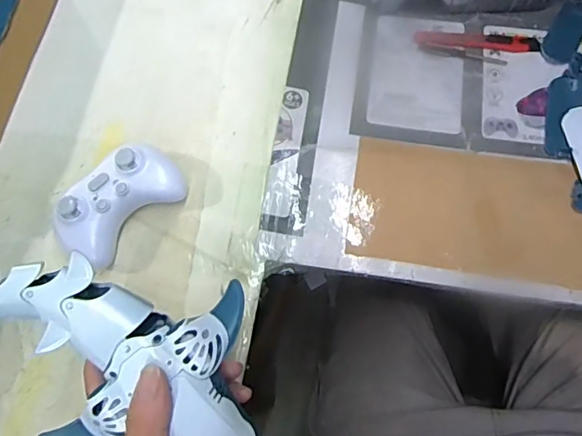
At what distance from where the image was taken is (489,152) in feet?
1.490

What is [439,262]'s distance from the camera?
1.435ft

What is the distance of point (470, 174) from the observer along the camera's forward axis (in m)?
0.448

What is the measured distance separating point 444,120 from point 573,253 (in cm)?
16.1

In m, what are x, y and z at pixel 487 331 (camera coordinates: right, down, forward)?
(0.296, 0.166, 0.758)

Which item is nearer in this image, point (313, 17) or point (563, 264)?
point (563, 264)

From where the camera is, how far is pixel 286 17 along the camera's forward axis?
500 mm

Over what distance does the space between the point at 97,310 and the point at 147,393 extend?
6.3 cm

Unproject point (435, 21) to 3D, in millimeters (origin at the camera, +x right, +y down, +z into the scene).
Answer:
(152, -207, 496)

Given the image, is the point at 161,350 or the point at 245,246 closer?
the point at 161,350

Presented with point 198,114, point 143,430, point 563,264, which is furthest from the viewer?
point 198,114

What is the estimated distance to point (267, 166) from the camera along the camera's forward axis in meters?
0.456

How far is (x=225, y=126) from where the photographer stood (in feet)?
1.557

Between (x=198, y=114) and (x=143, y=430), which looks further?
(x=198, y=114)

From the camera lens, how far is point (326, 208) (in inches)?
17.65

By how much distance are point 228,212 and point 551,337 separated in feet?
1.387

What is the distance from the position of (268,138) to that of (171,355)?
219 millimetres

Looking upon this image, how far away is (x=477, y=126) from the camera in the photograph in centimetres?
46.1

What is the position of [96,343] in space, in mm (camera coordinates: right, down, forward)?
(-121, 76, 328)

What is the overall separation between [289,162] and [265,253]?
0.281 feet

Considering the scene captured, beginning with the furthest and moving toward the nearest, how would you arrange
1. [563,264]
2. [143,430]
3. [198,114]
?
[198,114]
[563,264]
[143,430]

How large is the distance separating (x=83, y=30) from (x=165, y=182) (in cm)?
21.3

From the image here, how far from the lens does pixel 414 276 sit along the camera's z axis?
17.15 inches
